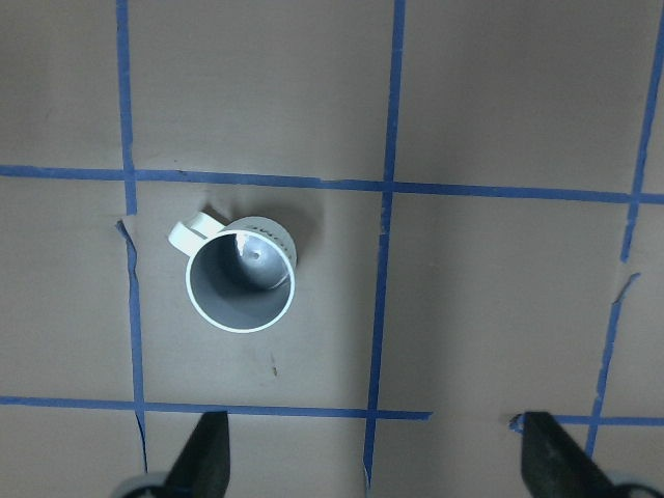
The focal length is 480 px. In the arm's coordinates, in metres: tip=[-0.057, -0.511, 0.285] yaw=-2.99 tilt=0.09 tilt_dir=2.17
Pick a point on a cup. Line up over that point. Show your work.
Cup: at (241, 267)
Where the gripper would land: (337, 249)
Offset right in the image ≈ -0.092 m
Offset up in the image ≈ -0.014 m
Image right, in the arm's axes = (cos(yaw), sin(yaw)) = (cos(-2.99), sin(-2.99)) = (-0.989, -0.151)
Image up, in the arm's axes = (-sin(yaw), cos(yaw)) = (0.151, -0.989)
Move = offset right × image right + offset up × image up = -0.092 × (-0.989, -0.151) + (-0.014) × (0.151, -0.989) = (0.089, 0.028) m
Target = tip + move = (-0.057, -0.511) + (0.089, 0.028) = (0.032, -0.483) m
Distance to move = √(0.089² + 0.028²) = 0.093 m
Lined up to begin with (within 0.02 m)? 0.093 ≥ 0.02, so no
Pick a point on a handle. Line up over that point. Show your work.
Handle: at (188, 236)
Where the gripper would land: (337, 249)
Offset right in the image ≈ -0.118 m
Offset up in the image ≈ 0.029 m
Image right, in the arm's axes = (cos(yaw), sin(yaw)) = (cos(-2.99), sin(-2.99)) = (-0.989, -0.151)
Image up, in the arm's axes = (-sin(yaw), cos(yaw)) = (0.151, -0.989)
Move = offset right × image right + offset up × image up = -0.118 × (-0.989, -0.151) + 0.029 × (0.151, -0.989) = (0.121, -0.011) m
Target = tip + move = (-0.057, -0.511) + (0.121, -0.011) = (0.064, -0.522) m
Distance to move = √(0.121² + (-0.011)²) = 0.121 m
Lined up to begin with (within 0.02 m)? 0.121 ≥ 0.02, so no
